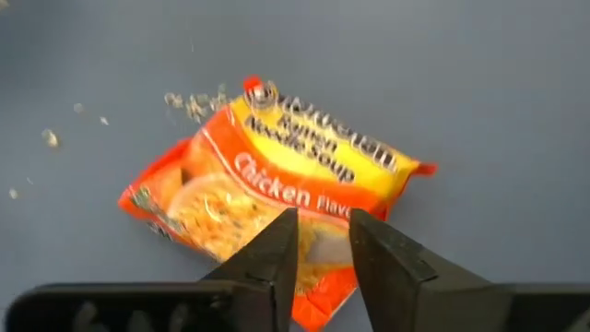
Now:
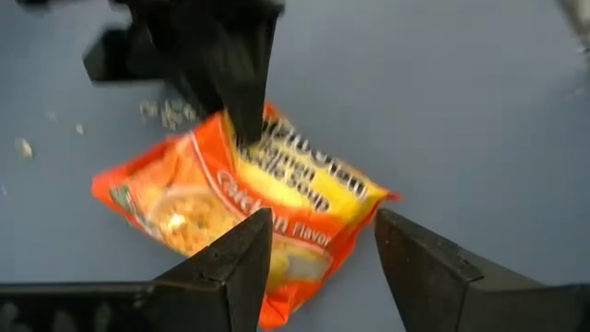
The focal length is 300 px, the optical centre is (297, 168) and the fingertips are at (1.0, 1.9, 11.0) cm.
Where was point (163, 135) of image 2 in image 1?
[186, 130]
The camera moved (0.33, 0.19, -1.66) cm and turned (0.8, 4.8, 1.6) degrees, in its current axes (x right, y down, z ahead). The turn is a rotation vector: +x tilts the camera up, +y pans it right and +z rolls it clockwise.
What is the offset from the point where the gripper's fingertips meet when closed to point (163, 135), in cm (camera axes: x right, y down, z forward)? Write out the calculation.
In image 1: (186, 130)
Lens distortion: small
Without the rotation = (186, 130) rotated by (-0.8, -4.8, -1.6) degrees = (156, 137)
Disparity in x = 156 − 163 = -7 px, too small to triangulate
Depth by eye ≈ 22.6 cm
Right of the camera ≈ -10.2 cm
Down from the camera ≈ -2.6 cm
Offset = (right, down, depth) − fingertips = (-10.2, -2.6, 22.6) − (1.0, 1.9, 11.0) = (-11.2, -4.5, 11.6) cm
If I closed now, would that point be between the fingertips? no
